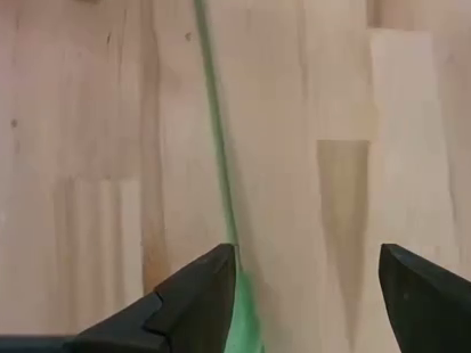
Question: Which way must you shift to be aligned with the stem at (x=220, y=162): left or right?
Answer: left

